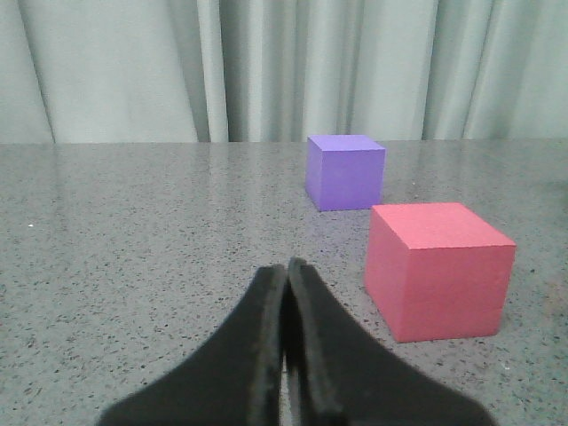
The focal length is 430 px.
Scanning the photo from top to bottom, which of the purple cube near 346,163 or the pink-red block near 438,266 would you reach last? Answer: the pink-red block
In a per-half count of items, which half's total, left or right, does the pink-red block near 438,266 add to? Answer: right
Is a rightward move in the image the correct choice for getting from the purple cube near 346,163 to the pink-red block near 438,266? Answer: yes
